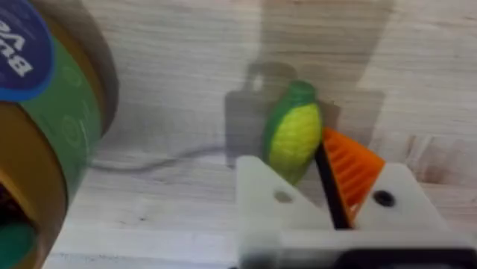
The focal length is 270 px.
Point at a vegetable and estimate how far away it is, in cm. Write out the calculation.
Pixel: (294, 138)
Endpoints: (269, 117), (319, 143)
Apparent size = √((319 − 269)² + (143 − 117)²) = 56 px
True size ≈ 3.8 cm
Distance from the camera = focal length × true size / apparent size = 270 × 3.8 / 56 = 18.3 cm
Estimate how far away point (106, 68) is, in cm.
17.5
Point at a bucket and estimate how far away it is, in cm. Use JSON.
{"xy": [45, 142], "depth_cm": 10.6}
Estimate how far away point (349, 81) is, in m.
0.181
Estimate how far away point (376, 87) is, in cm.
18.3
